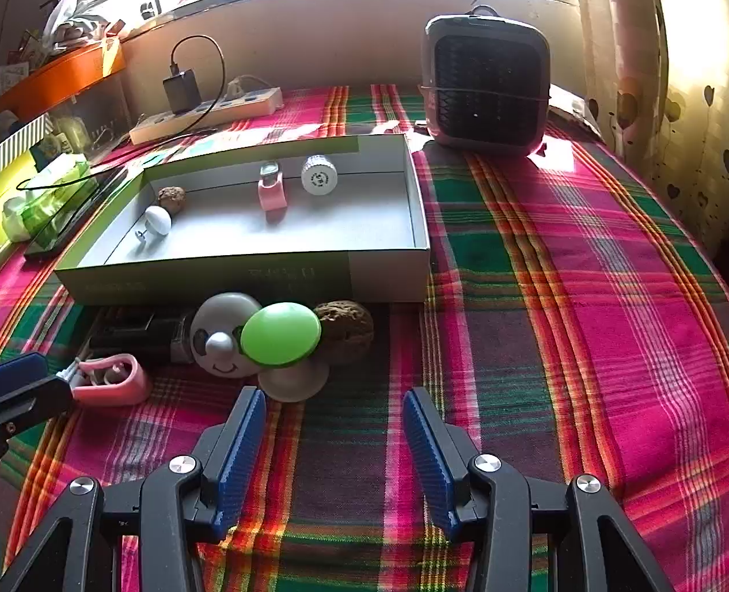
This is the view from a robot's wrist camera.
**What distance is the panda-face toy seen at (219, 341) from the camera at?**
14.6 centimetres.

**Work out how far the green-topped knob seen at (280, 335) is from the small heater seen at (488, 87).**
26.9 centimetres.

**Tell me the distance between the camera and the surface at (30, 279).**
23.4 centimetres.

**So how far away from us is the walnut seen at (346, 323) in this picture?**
14.8 centimetres.

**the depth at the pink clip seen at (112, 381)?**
14.5 centimetres.

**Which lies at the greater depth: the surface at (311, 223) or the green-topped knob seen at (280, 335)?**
The surface at (311, 223).

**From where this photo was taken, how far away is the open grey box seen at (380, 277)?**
17.1 centimetres.

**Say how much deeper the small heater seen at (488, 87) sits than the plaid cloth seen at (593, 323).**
8.7 centimetres.

